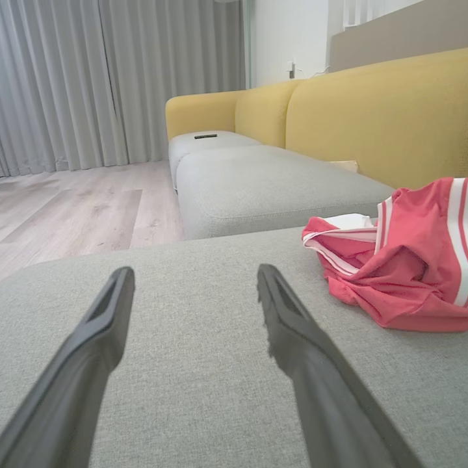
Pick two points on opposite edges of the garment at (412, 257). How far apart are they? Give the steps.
Actual size ≈ 13.9 cm
Edge pixels: (394, 192), (434, 331)
Size in pixels = sqrt((434 - 394)^2 + (331 - 192)^2) = 145 px
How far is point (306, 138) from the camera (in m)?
1.467
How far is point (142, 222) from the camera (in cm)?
179.8
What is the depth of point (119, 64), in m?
3.424
